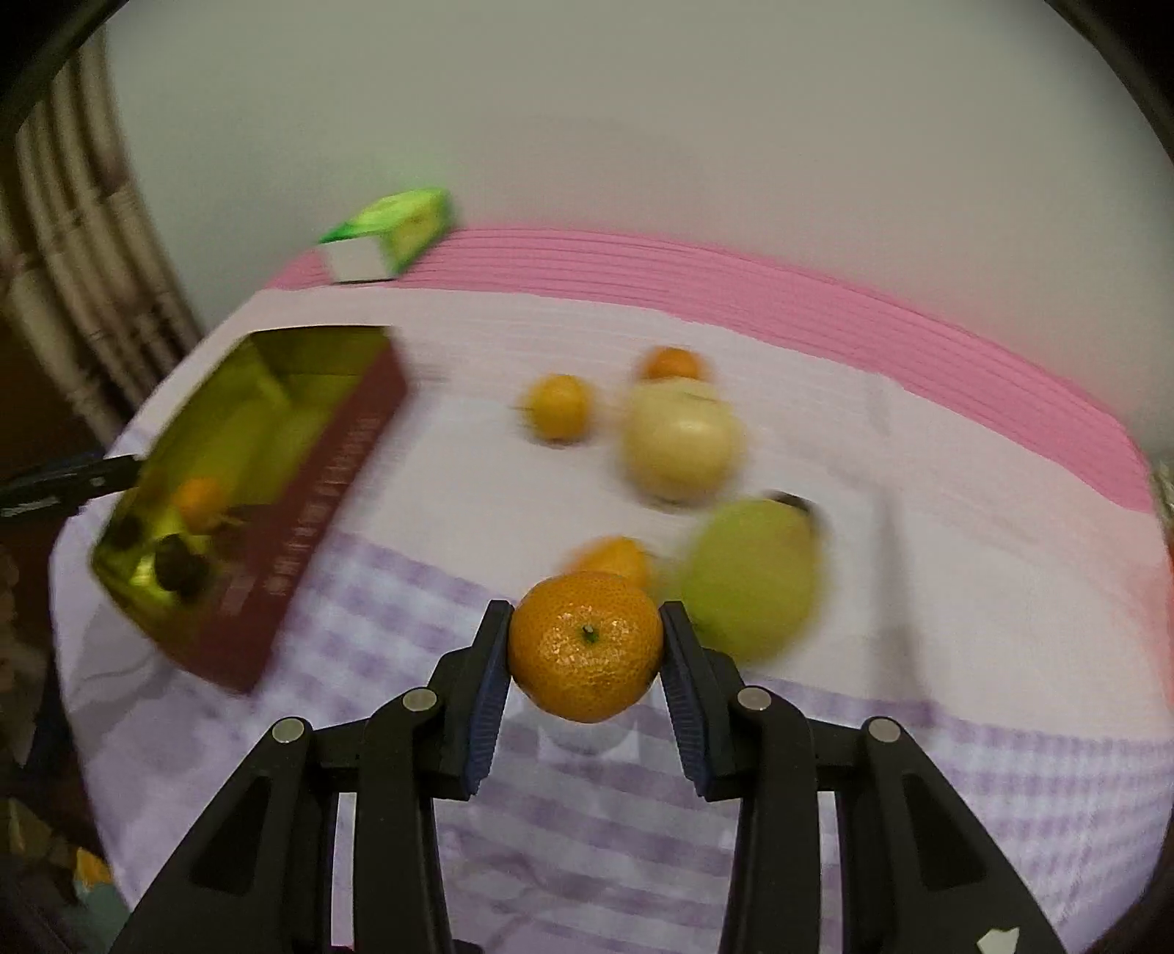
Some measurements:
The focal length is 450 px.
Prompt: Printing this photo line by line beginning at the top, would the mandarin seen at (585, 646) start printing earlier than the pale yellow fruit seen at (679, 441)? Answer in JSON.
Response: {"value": "no"}

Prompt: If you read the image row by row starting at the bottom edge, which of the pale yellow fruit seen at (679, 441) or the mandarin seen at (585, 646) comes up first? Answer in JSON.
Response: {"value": "the mandarin"}

